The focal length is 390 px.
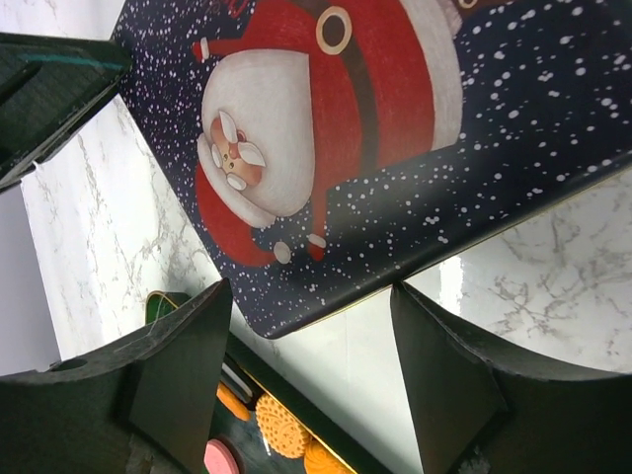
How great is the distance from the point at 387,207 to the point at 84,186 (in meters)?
0.412

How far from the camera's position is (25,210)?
62.6 cm

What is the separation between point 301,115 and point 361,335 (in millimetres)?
136

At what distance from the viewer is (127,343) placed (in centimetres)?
8.9

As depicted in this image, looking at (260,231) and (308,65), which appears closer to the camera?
(308,65)

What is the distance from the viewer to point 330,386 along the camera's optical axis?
24.4 centimetres

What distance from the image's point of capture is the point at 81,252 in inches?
18.50

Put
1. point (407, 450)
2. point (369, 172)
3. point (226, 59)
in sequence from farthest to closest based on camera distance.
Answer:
point (407, 450)
point (226, 59)
point (369, 172)

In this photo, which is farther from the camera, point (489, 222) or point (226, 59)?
point (226, 59)

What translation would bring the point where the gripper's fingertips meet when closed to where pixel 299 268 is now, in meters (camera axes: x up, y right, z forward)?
(0.009, -0.004, -0.002)

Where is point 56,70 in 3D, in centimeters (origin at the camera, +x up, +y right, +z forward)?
(7.4, -11.4, 16.9)

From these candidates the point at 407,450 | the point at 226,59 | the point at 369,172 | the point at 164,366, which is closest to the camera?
the point at 164,366

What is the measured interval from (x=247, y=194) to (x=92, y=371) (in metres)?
0.095

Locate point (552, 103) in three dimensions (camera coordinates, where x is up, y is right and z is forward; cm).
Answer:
(3.1, 5.5, 8.8)

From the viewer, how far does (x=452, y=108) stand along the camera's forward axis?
100mm

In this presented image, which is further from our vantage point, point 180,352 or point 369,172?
point 369,172

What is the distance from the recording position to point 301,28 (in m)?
0.119

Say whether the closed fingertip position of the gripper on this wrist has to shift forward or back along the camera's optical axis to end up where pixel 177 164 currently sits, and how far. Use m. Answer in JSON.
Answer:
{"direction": "forward", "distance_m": 0.026}

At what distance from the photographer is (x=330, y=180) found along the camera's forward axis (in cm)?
12.7

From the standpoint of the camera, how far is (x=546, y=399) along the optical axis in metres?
0.051

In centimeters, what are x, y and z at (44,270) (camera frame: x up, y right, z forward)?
(-4.9, -41.3, 58.6)

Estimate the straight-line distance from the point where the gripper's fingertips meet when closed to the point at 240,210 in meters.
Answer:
0.043

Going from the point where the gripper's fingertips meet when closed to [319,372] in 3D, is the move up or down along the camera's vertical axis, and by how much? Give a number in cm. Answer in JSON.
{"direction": "down", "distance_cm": 6.6}

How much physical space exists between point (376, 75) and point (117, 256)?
37.9 cm

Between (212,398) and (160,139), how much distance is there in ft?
0.389

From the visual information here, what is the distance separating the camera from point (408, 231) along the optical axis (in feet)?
0.382

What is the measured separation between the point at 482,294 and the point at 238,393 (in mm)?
179
